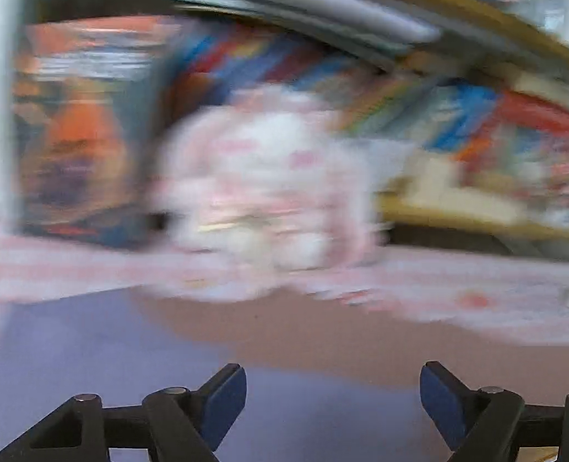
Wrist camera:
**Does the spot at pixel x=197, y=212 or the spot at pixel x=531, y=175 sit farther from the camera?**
the spot at pixel x=531, y=175

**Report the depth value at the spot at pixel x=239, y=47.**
46.4 cm

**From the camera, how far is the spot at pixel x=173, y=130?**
42.5 cm

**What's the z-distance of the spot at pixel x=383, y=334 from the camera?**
32.4 cm

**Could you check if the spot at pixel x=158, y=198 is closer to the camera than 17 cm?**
no

